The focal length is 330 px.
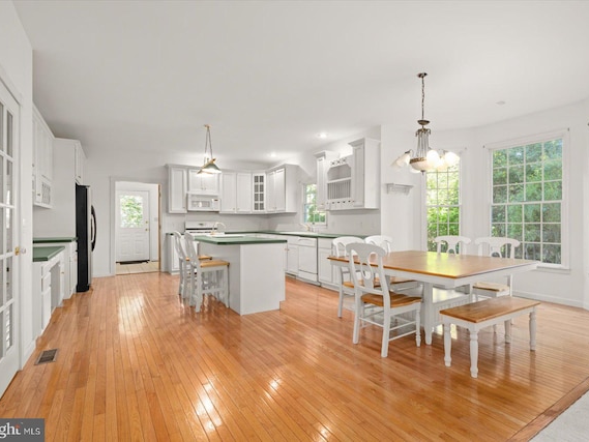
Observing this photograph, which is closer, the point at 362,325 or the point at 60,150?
the point at 362,325

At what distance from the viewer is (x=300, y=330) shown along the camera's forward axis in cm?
342

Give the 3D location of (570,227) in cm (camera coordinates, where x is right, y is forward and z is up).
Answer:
(371, 433, -8)

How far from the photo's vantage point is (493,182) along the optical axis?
5.21 meters

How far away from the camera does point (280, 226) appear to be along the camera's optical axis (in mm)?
8272

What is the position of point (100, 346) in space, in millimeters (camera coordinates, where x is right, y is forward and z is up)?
(-1747, 3055, -1133)

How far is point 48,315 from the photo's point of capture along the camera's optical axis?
3.67m

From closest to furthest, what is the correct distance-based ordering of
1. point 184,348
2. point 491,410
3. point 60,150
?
point 491,410 < point 184,348 < point 60,150

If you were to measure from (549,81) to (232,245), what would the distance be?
161 inches

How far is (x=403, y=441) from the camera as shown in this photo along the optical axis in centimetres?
169

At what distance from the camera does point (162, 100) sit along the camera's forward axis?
4.34 meters

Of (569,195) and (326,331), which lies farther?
(569,195)

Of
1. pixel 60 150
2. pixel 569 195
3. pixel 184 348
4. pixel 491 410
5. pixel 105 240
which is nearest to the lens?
pixel 491 410

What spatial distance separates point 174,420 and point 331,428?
89 centimetres

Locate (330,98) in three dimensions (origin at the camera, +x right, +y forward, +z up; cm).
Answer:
(46, 421, 155)

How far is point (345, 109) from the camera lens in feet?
15.0

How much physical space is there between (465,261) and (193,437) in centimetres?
268

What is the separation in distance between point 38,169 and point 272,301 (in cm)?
334

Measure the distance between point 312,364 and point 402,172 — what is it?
3887 mm

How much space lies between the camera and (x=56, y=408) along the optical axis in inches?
80.5

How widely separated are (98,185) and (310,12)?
6.14 metres

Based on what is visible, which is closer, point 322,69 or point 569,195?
point 322,69

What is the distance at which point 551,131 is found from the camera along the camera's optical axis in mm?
4476
